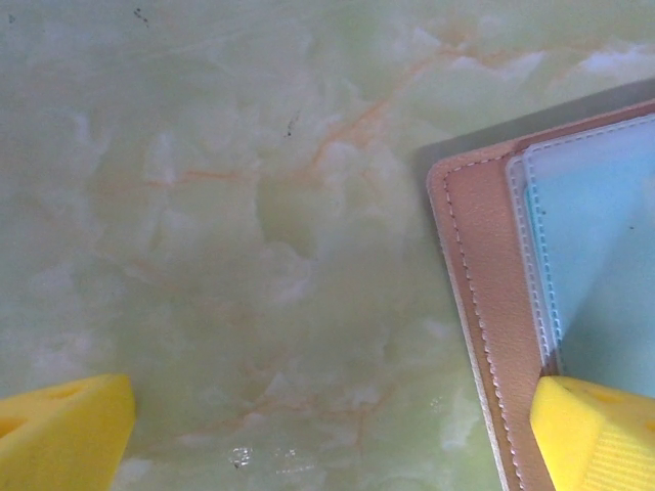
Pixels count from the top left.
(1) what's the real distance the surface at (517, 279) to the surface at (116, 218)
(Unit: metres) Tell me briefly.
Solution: Somewhere around 0.094 m.
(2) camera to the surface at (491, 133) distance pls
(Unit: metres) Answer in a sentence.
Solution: I'd say 0.093 m.
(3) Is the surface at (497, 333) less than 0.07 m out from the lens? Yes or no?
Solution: No
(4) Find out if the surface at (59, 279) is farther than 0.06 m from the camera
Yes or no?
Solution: Yes
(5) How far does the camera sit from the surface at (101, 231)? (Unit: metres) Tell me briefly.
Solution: Roughly 0.093 m.
